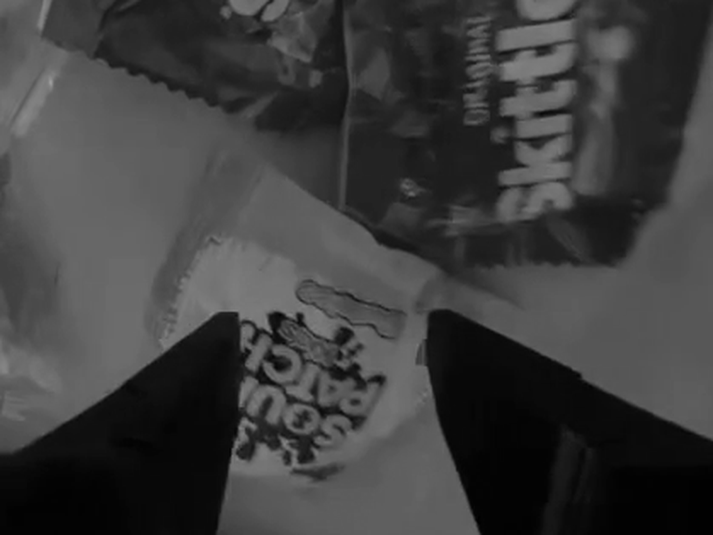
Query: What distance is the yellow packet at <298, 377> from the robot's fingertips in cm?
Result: roughly 1.3 cm
